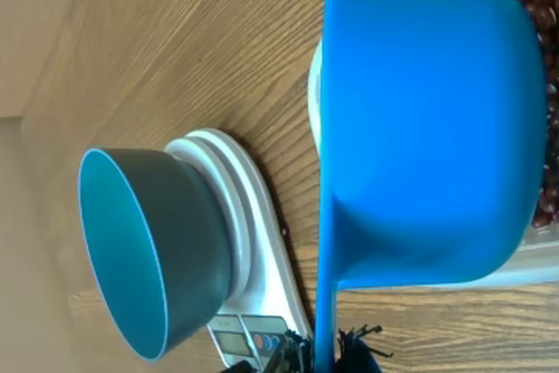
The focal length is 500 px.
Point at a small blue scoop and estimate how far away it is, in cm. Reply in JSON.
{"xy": [431, 81], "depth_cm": 9.2}
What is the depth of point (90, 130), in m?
0.706
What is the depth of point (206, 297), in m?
0.356
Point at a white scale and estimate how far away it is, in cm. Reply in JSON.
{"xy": [264, 311], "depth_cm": 39.9}
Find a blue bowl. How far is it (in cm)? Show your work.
Position in the image: (149, 209)
Edge pixels: (136, 150), (180, 341)
Apparent span = √((180 - 136)² + (341 - 150)²) = 196 px
Real span ≈ 13.7 cm
Distance from the camera = focal length × real span / apparent span = 500 × 13.7 / 196 = 34.9 cm
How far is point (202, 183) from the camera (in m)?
0.369
